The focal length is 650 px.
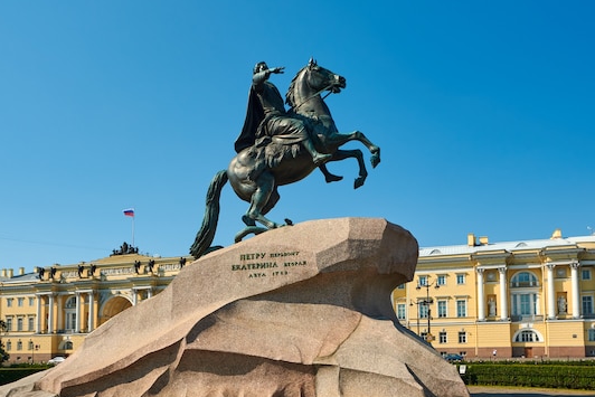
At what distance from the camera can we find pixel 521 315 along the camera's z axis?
234ft

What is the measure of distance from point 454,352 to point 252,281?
63991 mm

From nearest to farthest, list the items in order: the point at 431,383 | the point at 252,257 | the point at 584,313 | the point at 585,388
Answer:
the point at 431,383 → the point at 252,257 → the point at 585,388 → the point at 584,313

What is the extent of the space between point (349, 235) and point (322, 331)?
5.48ft

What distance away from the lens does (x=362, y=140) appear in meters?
12.7

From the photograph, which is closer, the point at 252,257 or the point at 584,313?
the point at 252,257

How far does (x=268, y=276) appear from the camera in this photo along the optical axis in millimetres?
11391

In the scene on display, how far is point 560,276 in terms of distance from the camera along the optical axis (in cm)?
6984

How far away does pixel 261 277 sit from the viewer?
11448 millimetres

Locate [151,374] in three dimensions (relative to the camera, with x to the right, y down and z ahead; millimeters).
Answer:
(-2476, 2979, 11078)

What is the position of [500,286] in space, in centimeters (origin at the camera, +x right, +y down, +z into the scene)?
(2241, 975, 7145)

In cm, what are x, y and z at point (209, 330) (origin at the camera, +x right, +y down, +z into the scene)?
(-147, 221, 1091)

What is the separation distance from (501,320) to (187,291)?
211 feet

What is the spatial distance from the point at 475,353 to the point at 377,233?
6366cm

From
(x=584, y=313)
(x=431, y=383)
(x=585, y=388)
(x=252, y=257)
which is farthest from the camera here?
(x=584, y=313)

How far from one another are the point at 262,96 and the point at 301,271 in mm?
4228

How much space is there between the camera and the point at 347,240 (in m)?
11.0

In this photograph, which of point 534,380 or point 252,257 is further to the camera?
point 534,380

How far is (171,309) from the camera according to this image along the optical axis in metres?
12.0

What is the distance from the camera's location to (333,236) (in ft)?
36.5

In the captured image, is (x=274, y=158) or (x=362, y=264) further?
(x=274, y=158)

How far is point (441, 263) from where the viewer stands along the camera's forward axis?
73955 mm

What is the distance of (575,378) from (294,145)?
36.4ft
